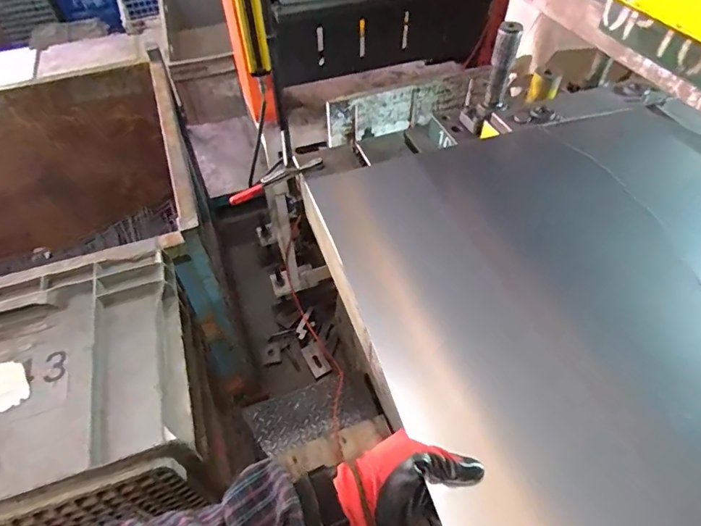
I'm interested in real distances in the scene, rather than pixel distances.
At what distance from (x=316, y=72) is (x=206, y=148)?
57.07 inches

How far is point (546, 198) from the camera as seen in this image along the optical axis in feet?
2.385

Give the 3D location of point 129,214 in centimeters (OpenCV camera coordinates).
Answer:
(-99.5, -21.7, 197.8)

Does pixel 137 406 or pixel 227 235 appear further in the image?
pixel 227 235

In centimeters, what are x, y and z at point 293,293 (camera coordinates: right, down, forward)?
(-26.0, 13.6, 200.7)

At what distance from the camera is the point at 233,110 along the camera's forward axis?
6.022ft

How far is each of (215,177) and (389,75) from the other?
1.211 m

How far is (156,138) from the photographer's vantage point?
5.954 ft

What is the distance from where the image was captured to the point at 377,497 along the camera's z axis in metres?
0.383

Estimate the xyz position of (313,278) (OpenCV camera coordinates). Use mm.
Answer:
(-169, 70, 1979)

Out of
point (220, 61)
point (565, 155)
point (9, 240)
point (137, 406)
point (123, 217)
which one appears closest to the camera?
point (137, 406)

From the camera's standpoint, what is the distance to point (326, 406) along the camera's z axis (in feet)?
4.858

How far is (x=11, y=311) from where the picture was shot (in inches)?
19.42

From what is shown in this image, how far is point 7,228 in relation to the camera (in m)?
1.702

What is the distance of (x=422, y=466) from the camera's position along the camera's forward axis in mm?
399

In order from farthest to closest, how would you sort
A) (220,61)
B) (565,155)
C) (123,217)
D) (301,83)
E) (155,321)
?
(123,217) > (220,61) > (301,83) > (565,155) > (155,321)

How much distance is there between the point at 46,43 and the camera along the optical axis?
1.961 m

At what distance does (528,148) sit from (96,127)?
63.70 inches

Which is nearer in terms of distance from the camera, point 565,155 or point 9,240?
point 565,155

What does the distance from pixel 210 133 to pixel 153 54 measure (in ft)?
2.682

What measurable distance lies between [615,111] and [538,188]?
177 mm

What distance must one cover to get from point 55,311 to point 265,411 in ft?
3.587

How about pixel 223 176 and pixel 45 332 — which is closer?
pixel 45 332
